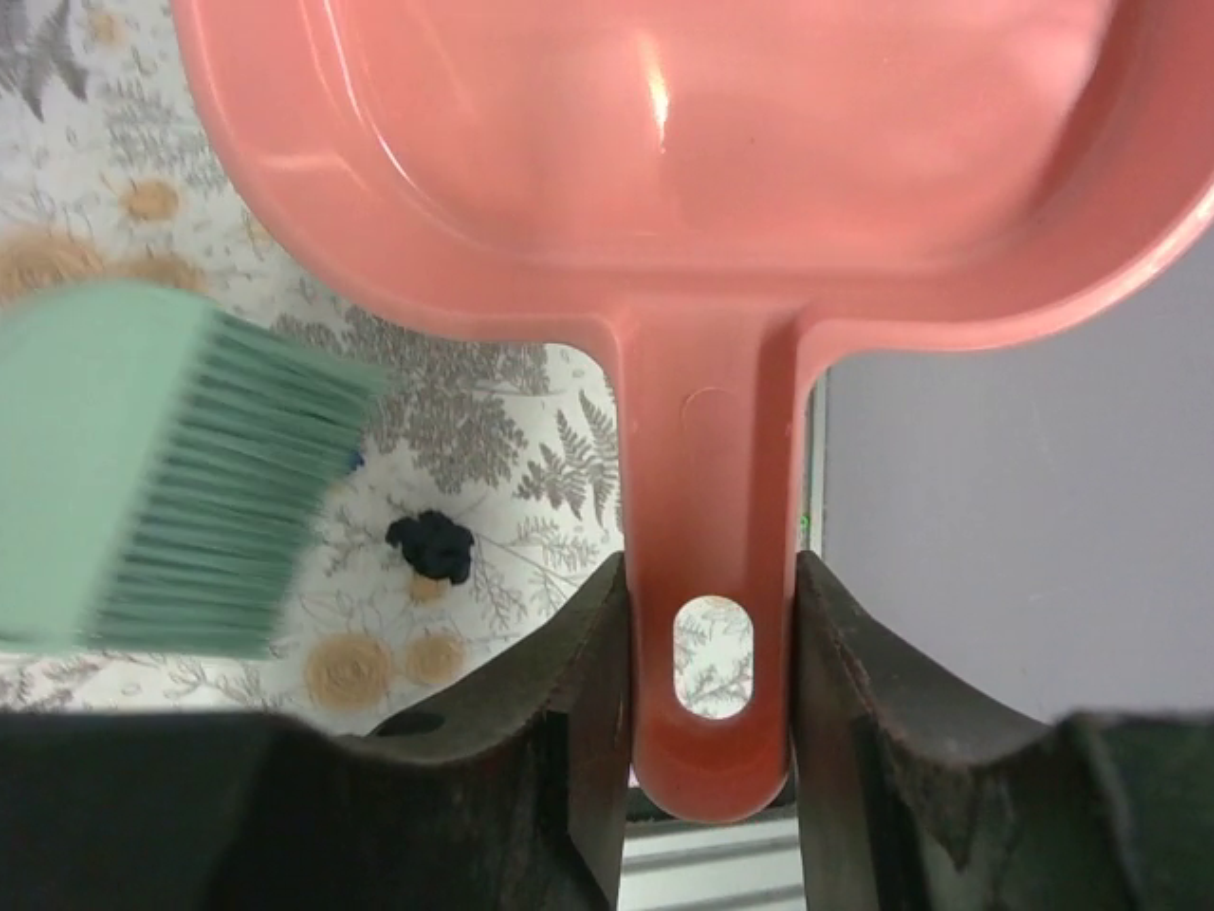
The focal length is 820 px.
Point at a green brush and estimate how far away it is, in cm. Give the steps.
Pixel: (131, 445)
Opposite edges: (35, 651), (186, 293)
Apparent span = sqrt((186 - 35)^2 + (651 - 293)^2) = 389 px
Physical span: about 12.2 cm
Distance = focal length * physical span / apparent span = 820 * 12.2 / 389 = 25.7 cm
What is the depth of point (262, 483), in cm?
28.6
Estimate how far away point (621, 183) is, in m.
0.128
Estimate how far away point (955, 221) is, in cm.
12.6
